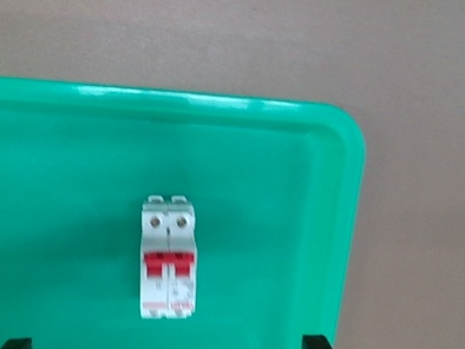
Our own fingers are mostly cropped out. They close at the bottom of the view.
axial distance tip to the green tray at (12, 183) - 17.6 centimeters
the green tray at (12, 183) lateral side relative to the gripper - left
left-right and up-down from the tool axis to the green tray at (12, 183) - 12.3 centimeters to the left / 3.6 centimeters up
